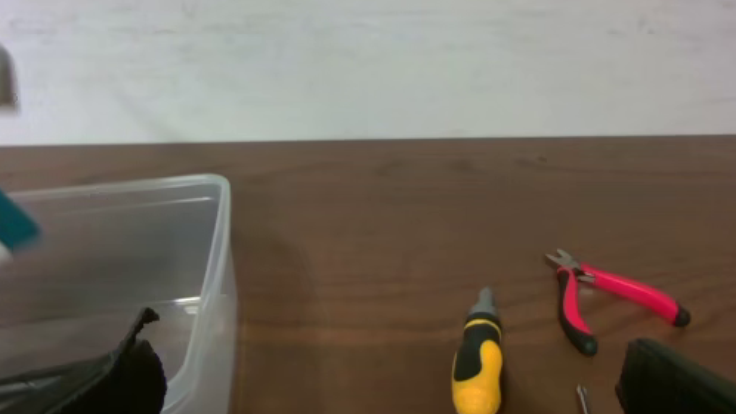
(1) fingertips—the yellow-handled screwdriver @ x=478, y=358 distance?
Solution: 19.3 cm
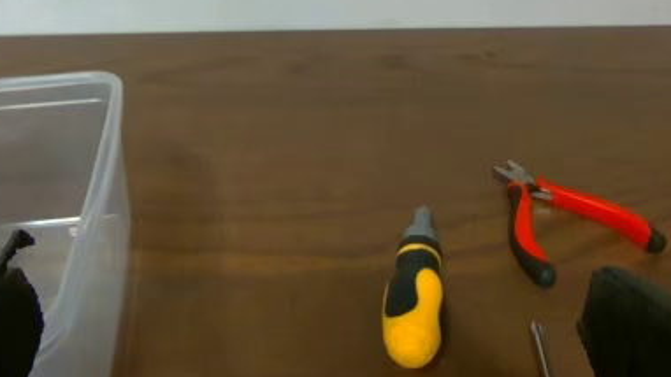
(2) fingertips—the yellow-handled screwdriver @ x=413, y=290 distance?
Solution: 19.3 cm
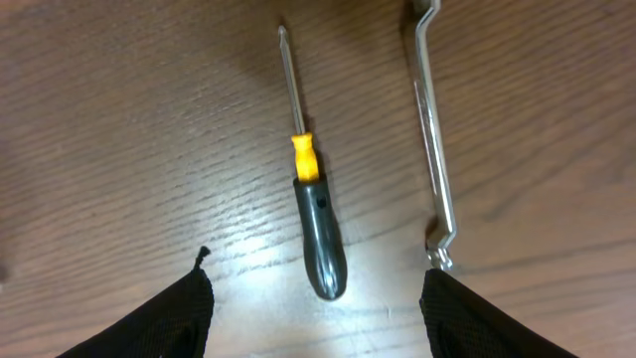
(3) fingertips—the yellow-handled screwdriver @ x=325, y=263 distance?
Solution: 8.3 cm
